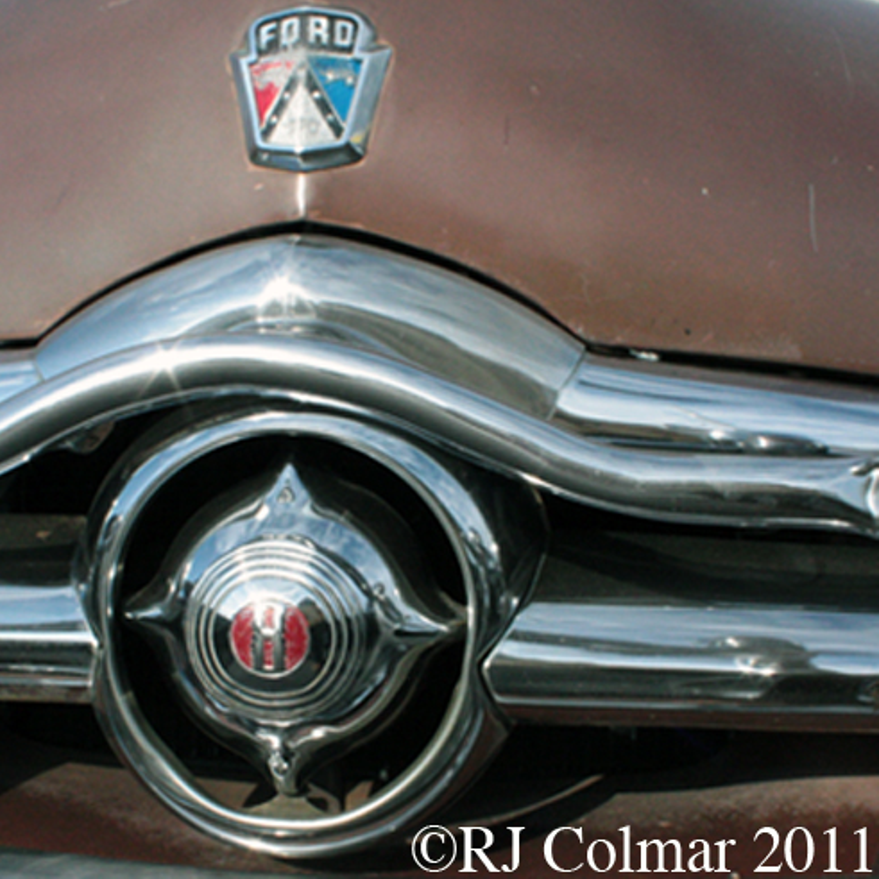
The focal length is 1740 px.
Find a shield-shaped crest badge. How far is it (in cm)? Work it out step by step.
Location: (308, 88)
Endpoints: (290, 169), (328, 9)
Apparent size = √((328 - 290)² + (169 - 9)²) = 164 px
Real size ≈ 8.4 cm
Distance = focal length × real size / apparent size = 1740 × 8.4 / 164 = 89.1 cm
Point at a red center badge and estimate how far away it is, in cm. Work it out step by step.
Location: (269, 638)
Endpoints: (230, 632), (307, 643)
Apparent size = √((307 - 230)² + (643 - 632)²) = 78 px
Real size ≈ 3.9 cm
Distance = focal length × real size / apparent size = 1740 × 3.9 / 78 = 87.0 cm
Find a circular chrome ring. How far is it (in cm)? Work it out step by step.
Location: (468, 695)
Endpoints: (163, 441), (418, 817)
Apparent size = √((418 - 163)² + (817 - 441)²) = 454 px
Real size ≈ 23.3 cm
Distance = focal length × real size / apparent size = 1740 × 23.3 / 454 = 89.3 cm
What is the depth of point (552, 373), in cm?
87.5
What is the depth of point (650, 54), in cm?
91.8
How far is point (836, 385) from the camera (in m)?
0.882
